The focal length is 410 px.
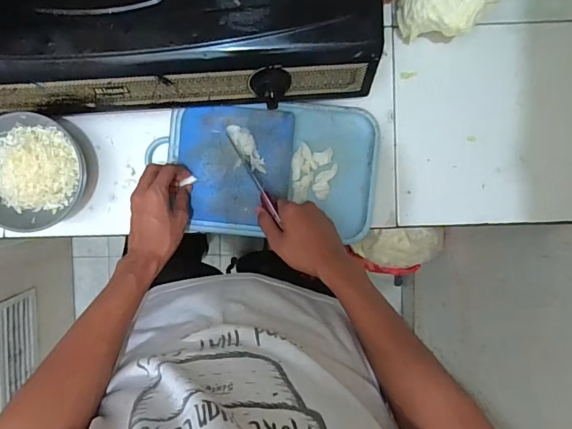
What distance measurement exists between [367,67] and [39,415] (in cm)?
51.5

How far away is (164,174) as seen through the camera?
0.53 m

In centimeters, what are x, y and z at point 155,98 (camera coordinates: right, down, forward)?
(-17.9, -15.8, 54.4)

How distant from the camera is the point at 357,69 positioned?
1.784 feet

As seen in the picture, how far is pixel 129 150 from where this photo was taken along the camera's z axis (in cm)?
61.0

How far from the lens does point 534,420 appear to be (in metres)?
0.91

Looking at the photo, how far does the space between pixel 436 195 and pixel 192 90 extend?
394 millimetres

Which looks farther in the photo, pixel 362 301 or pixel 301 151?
pixel 301 151

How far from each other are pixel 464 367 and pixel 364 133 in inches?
30.64

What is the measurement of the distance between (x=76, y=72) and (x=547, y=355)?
966 millimetres

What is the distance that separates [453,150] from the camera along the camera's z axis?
655mm

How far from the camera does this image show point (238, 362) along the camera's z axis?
1.242 feet

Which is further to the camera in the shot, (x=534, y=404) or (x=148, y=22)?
(x=534, y=404)

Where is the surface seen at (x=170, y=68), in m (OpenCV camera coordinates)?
(-0.147, -0.187, 0.509)

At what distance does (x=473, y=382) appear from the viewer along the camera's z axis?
1086mm

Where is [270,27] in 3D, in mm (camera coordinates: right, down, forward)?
(-20, -227, 494)

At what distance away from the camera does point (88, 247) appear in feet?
4.61

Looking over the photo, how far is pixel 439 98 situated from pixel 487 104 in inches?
2.81

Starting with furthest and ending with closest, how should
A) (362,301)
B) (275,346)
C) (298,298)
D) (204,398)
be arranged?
(298,298) > (362,301) > (275,346) > (204,398)

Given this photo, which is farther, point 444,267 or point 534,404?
point 444,267

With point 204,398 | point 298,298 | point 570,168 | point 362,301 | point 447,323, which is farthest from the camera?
point 447,323

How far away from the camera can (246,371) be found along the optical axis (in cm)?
37.0

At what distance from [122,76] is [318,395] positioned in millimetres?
434
